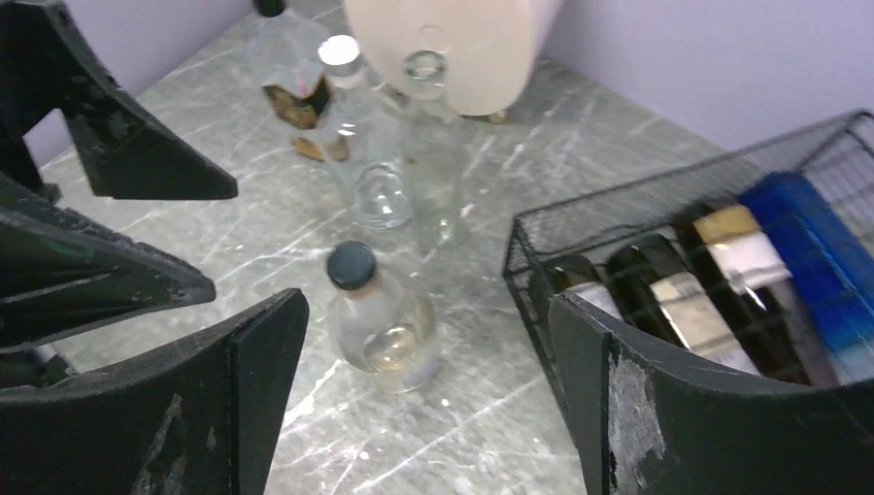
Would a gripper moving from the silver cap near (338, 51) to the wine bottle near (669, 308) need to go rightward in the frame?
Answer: Yes
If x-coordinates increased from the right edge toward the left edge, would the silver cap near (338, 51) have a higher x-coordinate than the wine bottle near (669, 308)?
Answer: Yes
